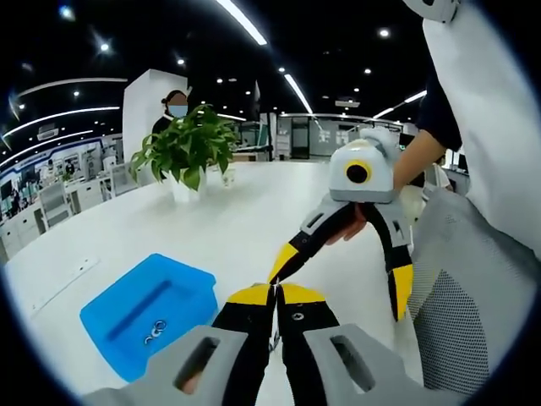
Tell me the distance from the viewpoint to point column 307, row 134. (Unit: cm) 544.3
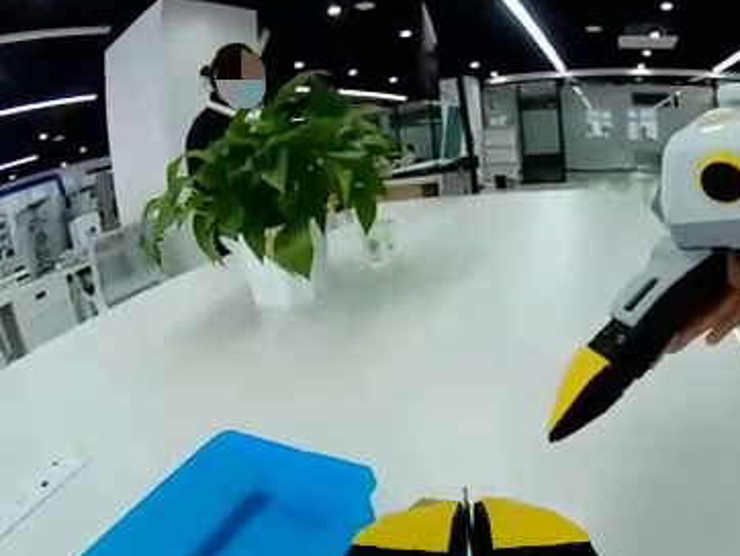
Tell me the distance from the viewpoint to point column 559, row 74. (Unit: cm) 492.9
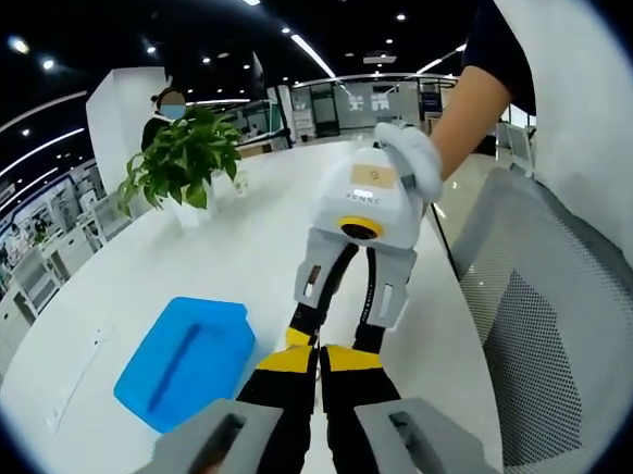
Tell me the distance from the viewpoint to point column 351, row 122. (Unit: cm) 524.4
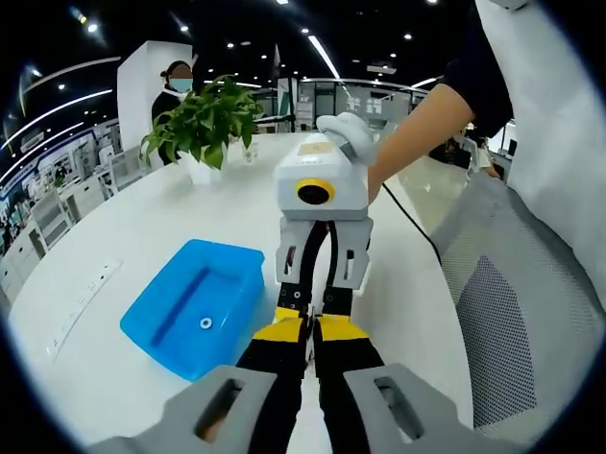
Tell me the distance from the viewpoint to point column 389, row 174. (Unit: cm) 22.5
